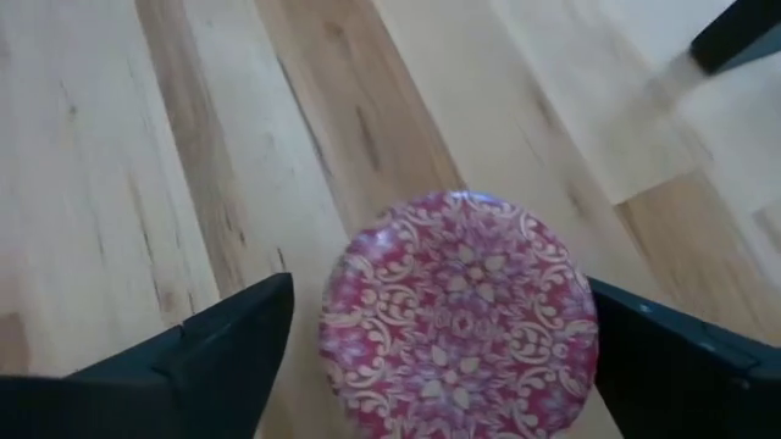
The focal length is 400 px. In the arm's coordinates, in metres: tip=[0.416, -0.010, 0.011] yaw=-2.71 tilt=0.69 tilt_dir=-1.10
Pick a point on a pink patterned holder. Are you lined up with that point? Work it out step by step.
Pink patterned holder: at (461, 310)
Where the gripper would land if lowered vertically: (435, 288)
Gap right in the picture ~ 0.003 m
Gap up in the picture ~ -0.009 m
Picture right, in the arm's axes = (cos(yaw), sin(yaw)) = (cos(-2.71), sin(-2.71)) = (-0.908, -0.418)
Picture up, in the arm's axes = (-sin(yaw), cos(yaw)) = (0.418, -0.908)
Move = gap right * picture right + gap up * picture up = 0.003 * (-0.908, -0.418) + (-0.009) * (0.418, -0.908) = (-0.006, 0.007) m
Target = tip + move = (0.416, -0.010) + (-0.006, 0.007) = (0.410, -0.003) m
Distance to move = sqrt((-0.006)**2 + 0.007**2) = 0.009 m
Lined up (within 0.02 m)? 0.009 < 0.02, so yes
